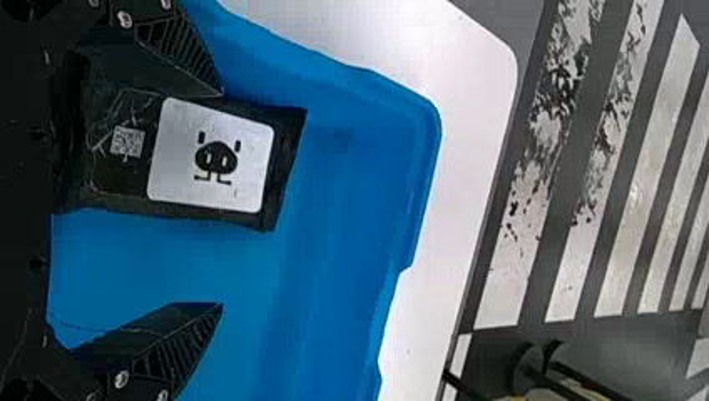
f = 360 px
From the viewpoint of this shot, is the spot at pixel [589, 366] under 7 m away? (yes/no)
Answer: yes
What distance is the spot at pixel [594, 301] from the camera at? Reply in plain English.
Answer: Depth: 2.62 m.
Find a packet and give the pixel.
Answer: [208, 154]
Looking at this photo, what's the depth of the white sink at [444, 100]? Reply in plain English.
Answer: I don't see a white sink.
